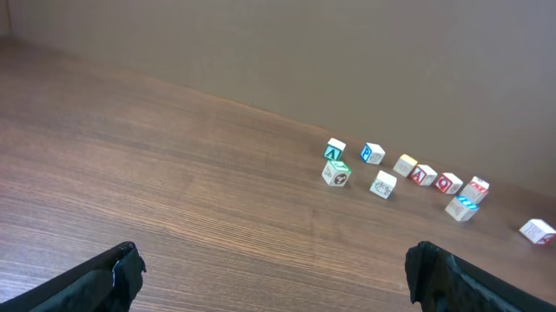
Prompt: If a finger tracing straight across the picture must touch the pale wooden red-bordered cube located at (448, 183) before the pale wooden alphabet-cube tower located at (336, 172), does it start from the left or right?
Response: right

Prompt: Dragging a cursor across the photo from the right edge to the left edge, which would it pass first, the pale wooden alphabet-cube tower or the pale wooden red-bordered cube located at (448, 183)?
Response: the pale wooden red-bordered cube

